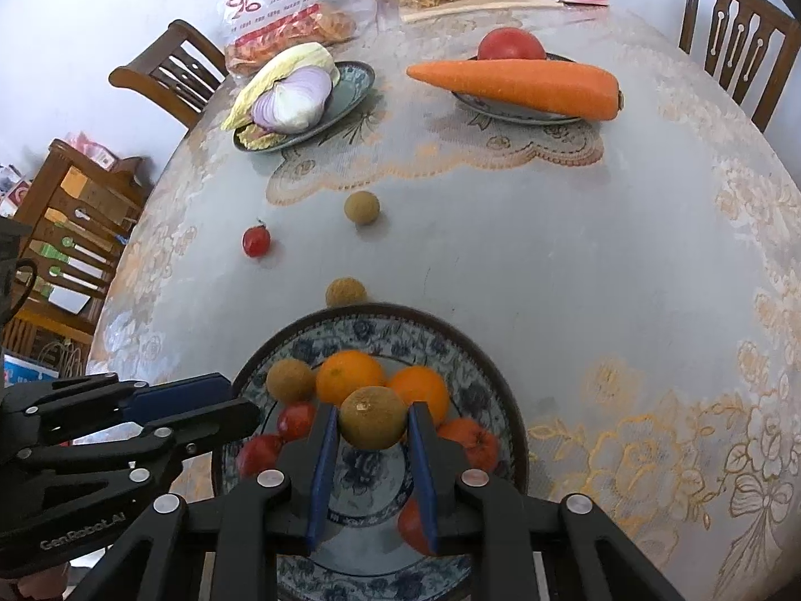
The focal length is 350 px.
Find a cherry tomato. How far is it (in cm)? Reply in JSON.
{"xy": [294, 422], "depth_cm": 17.3}
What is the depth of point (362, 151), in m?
0.279
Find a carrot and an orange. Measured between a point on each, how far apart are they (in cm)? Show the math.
Carrot: at (569, 89), depth ≈ 17.3 cm
Orange: at (347, 371), depth ≈ 16.2 cm
Offset across the image ≈ 24.0 cm
Depth offset = 17.3 - 16.2 = 1.1 cm
Straight-line distance = √(offset across the image² + depth offset²) = √(24.0² + 1.1²) = 24.0 cm
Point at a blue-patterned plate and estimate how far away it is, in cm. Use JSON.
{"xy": [363, 577], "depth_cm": 14.6}
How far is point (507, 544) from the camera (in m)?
0.055
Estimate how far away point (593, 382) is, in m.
0.155
